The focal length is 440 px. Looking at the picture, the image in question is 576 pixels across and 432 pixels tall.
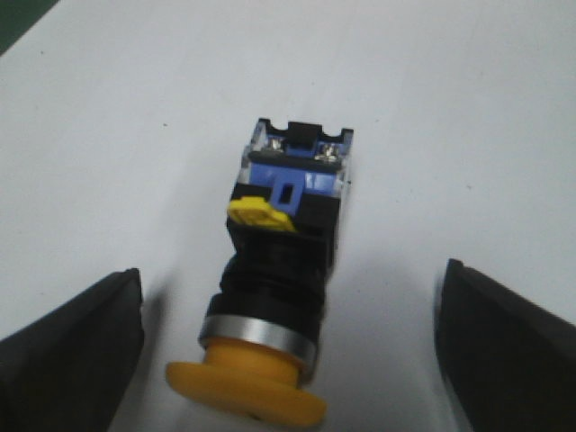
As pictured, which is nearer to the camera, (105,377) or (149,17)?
(105,377)

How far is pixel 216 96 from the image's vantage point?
7.41 inches

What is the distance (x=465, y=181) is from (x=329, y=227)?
6.8 centimetres

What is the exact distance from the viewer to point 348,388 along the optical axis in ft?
0.403

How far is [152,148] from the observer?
0.175 meters

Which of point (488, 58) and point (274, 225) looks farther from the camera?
point (488, 58)

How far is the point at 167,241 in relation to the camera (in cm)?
15.1

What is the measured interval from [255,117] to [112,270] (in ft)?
0.259

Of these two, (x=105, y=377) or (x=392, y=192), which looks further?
(x=392, y=192)

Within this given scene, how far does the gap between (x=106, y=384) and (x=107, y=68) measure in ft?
0.501

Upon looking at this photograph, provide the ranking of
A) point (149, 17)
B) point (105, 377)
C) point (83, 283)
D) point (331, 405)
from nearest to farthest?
point (105, 377) → point (331, 405) → point (83, 283) → point (149, 17)

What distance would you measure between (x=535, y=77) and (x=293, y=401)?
0.507ft

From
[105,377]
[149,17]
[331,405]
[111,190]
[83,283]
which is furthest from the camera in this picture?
[149,17]

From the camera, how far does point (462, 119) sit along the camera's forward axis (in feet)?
0.552

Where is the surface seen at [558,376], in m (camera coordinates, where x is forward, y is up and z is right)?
(0.076, -0.031, 0.046)

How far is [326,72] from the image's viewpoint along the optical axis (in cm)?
19.0

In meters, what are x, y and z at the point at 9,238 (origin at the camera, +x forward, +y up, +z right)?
(0.157, -0.015, -0.099)

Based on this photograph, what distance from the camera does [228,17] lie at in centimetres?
21.8

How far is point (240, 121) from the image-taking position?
0.588ft

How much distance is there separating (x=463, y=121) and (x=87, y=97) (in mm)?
156

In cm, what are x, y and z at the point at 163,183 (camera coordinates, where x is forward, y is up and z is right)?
(16.5, 0.5, -4.7)

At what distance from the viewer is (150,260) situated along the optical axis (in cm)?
14.8

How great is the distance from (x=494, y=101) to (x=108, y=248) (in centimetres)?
15.2
